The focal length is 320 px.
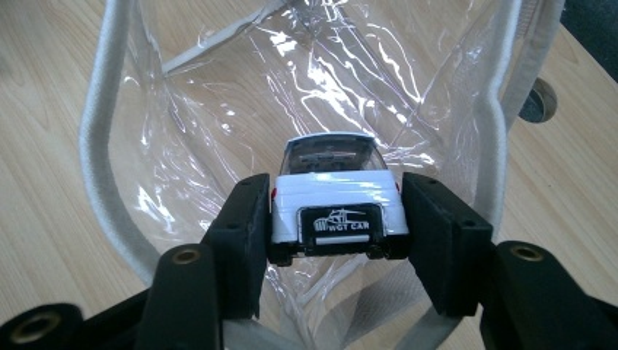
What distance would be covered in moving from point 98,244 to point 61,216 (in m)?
0.040

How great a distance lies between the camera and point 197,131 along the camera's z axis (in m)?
0.279

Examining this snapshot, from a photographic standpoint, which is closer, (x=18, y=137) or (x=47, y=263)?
(x=47, y=263)

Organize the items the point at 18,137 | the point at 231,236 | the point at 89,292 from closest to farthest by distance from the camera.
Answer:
the point at 231,236, the point at 89,292, the point at 18,137

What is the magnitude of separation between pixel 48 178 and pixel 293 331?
24.4 centimetres

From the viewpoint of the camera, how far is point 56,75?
28.8 centimetres

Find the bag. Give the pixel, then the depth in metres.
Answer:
[217,117], 0.283 metres

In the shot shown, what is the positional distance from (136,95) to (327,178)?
0.256 m

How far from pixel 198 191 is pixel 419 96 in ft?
0.713

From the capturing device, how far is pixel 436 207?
7.9 cm

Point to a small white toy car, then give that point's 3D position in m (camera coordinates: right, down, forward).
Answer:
(335, 197), at (0.008, 0.007, 0.092)

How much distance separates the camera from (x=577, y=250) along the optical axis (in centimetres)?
28.0

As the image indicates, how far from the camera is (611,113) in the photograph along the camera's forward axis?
12.18 inches

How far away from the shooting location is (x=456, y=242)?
0.231 feet

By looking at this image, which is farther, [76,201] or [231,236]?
[76,201]

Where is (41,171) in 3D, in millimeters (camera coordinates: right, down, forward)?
(-229, -3, 270)

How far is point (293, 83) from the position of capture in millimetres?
293

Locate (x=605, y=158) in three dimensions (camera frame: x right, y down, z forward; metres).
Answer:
(0.283, -0.016, 0.300)

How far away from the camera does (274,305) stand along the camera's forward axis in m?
0.256
